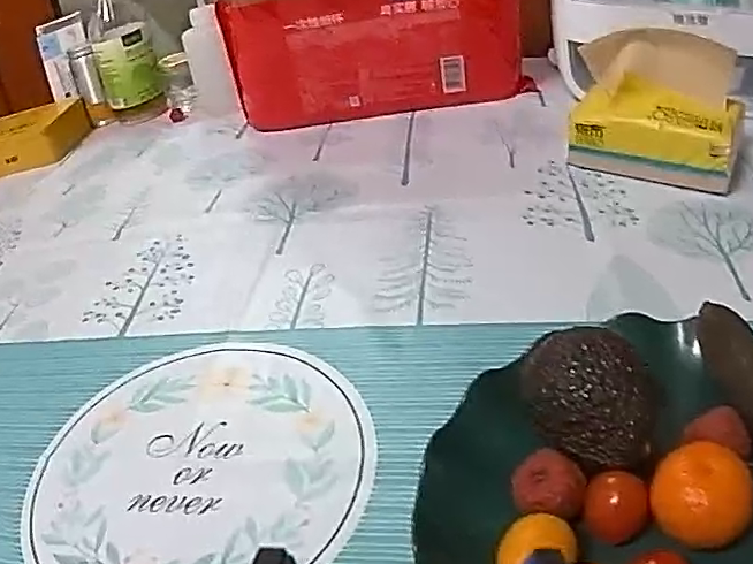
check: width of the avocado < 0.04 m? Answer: no
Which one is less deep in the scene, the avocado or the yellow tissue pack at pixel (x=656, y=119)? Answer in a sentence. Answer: Depth-wise, of the avocado and the yellow tissue pack at pixel (x=656, y=119), the nearer is the avocado.
